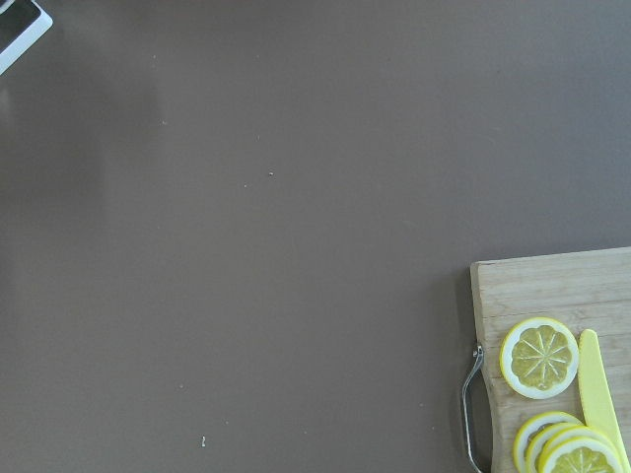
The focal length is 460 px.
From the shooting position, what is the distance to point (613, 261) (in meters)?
0.34

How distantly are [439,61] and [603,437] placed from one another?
30.2 centimetres

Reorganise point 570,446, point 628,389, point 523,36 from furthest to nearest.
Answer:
1. point 523,36
2. point 628,389
3. point 570,446

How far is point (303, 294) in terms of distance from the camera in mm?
351

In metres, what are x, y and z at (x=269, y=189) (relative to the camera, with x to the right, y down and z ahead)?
(-0.036, -0.038, 0.353)

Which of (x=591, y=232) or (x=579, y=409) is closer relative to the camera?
(x=579, y=409)

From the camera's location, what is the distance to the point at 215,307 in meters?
0.35

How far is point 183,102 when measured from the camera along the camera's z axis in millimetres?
354

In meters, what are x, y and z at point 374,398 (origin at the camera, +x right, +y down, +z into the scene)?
(0.044, 0.121, 0.349)

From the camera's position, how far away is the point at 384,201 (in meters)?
0.36

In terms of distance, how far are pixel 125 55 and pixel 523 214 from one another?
1.090 ft

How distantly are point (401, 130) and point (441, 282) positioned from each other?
4.80 inches

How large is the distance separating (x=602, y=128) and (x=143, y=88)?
1.189 feet

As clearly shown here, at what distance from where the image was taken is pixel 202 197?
1.152 ft

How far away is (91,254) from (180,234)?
0.07 metres

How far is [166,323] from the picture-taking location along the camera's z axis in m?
0.35

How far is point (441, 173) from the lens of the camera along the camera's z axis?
0.36 m

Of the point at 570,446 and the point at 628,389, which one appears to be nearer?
the point at 570,446

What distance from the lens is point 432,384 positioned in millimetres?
351

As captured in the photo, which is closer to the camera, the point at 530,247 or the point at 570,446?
the point at 570,446

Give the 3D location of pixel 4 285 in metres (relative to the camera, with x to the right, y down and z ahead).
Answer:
(-0.234, 0.035, 0.344)

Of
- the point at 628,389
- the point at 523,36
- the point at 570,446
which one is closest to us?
the point at 570,446

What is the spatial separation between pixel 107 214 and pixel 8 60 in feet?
0.46
